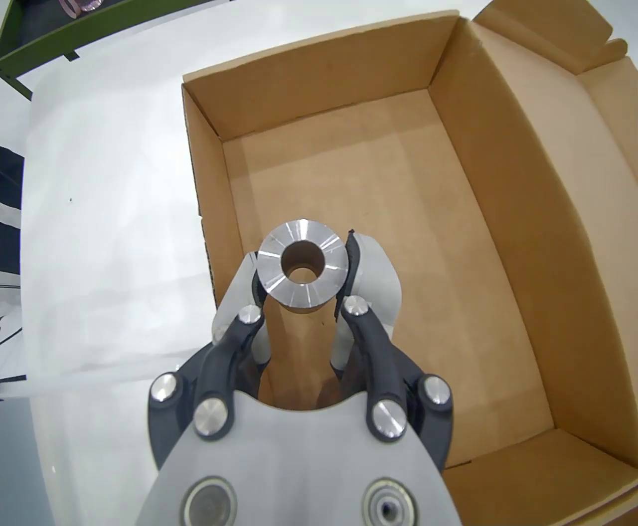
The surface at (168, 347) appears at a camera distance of 194 millimetres.
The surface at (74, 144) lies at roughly 243 millimetres from the camera.
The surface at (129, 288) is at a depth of 207 millimetres.
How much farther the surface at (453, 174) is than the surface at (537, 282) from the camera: 43 millimetres.
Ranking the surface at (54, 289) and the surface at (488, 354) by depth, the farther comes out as the surface at (54, 289).
